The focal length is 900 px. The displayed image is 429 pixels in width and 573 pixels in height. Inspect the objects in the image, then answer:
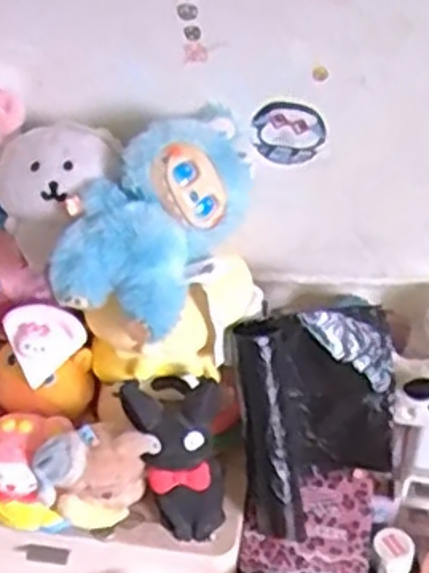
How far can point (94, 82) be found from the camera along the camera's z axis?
59.0cm

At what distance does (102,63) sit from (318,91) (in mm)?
138

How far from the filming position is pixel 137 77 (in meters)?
0.582

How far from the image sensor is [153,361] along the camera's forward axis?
57.8 cm

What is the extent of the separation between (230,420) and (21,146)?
0.237 metres

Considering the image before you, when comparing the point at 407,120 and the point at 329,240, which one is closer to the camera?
the point at 407,120

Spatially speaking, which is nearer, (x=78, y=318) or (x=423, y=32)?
(x=423, y=32)

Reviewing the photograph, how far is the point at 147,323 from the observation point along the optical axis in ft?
1.745

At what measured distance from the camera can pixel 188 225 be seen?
0.564m

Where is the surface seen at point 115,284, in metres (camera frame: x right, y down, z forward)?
(-0.060, -0.001, 0.546)

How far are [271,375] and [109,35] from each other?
0.237 m

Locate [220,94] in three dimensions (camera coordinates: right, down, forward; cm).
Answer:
(0.4, -12.2, 58.2)

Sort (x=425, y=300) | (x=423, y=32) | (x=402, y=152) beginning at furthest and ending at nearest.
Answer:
1. (x=425, y=300)
2. (x=402, y=152)
3. (x=423, y=32)

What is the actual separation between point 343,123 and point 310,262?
123mm

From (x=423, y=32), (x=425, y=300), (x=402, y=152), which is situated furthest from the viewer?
(x=425, y=300)

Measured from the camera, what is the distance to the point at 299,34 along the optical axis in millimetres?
546

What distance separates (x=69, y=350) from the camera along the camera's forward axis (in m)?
0.592

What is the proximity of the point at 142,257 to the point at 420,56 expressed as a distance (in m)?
0.204

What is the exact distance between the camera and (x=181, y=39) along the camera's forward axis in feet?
1.841

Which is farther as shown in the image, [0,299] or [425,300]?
[425,300]

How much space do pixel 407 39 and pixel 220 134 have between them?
0.407 ft

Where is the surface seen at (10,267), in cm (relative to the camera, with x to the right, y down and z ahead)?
(-14.1, -1.3, 61.6)

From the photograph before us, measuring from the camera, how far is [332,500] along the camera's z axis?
2.090 feet
